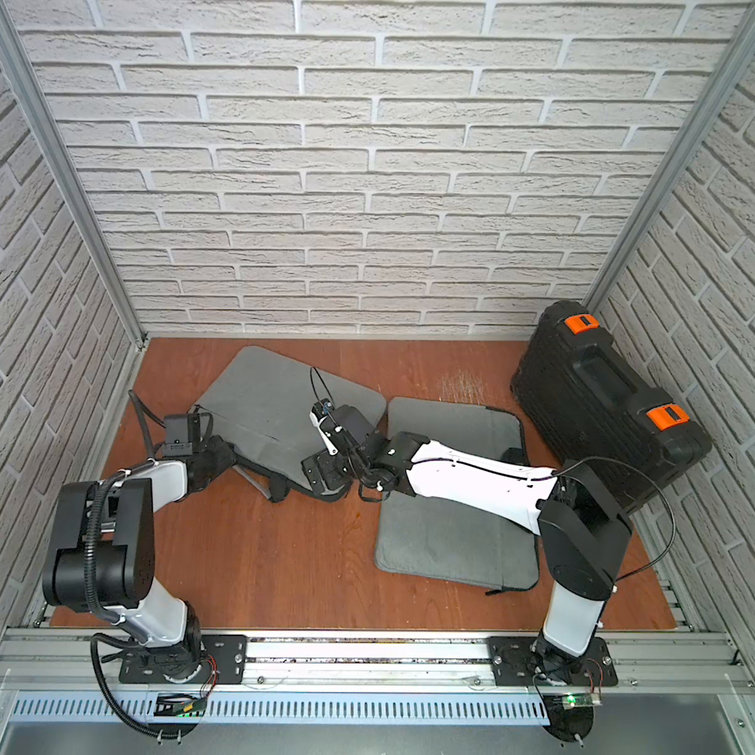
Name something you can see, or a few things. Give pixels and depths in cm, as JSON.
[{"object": "aluminium base rail", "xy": [282, 661], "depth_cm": 76.5}, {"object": "black plastic tool case", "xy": [576, 390], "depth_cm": 87.7}]
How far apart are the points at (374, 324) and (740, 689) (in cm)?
99.4
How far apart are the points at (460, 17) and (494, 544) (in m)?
0.894
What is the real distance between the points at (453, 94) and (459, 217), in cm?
25.3
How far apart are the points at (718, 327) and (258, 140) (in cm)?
90.0
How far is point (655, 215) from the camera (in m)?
0.955
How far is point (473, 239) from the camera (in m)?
1.051
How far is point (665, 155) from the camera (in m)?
0.890
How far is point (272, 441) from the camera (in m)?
0.978
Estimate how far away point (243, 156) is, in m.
0.903
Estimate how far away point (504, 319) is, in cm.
123.7
